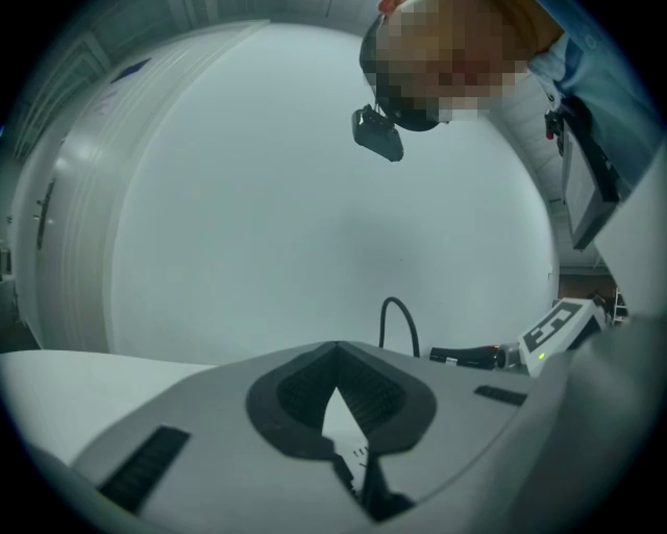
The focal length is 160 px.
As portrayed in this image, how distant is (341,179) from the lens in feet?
0.893

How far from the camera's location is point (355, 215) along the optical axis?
0.933 feet

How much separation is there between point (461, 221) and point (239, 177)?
1.631 feet

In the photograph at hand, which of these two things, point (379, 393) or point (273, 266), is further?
point (273, 266)

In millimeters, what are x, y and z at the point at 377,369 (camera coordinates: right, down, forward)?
(21, 50, 65)

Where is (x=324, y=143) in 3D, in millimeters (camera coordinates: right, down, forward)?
(-18, -235, 258)

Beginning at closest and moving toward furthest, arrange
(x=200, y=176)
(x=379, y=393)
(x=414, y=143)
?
(x=379, y=393) < (x=200, y=176) < (x=414, y=143)

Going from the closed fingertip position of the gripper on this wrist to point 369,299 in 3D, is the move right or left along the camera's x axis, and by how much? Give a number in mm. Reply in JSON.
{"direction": "right", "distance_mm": 63}

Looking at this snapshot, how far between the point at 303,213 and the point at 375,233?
0.140 metres

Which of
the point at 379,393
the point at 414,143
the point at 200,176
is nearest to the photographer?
the point at 379,393

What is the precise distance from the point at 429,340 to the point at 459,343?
0.123 meters

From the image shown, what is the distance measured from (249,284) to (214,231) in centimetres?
12.0

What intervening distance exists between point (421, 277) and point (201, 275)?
452 mm

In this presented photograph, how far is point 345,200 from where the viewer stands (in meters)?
0.278

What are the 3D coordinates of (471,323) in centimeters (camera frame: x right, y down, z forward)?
(39.9, 17.1, 35.6)

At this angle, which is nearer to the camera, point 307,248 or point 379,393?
point 379,393

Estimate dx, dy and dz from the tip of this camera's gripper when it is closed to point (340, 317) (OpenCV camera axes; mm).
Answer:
(4, 51, 195)

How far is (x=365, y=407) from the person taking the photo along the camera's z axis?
0.068 m

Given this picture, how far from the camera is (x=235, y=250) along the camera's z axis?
0.847ft

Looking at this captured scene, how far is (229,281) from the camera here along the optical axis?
10.32 inches

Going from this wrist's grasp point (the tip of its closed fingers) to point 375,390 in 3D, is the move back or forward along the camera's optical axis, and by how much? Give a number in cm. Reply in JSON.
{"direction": "back", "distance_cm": 4.6}

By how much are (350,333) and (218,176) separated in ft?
1.330

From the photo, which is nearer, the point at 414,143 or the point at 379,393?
the point at 379,393

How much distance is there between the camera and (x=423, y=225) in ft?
1.009

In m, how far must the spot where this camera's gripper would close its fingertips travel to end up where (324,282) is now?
0.185

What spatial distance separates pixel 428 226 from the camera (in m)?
0.310

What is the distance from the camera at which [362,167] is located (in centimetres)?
27.5
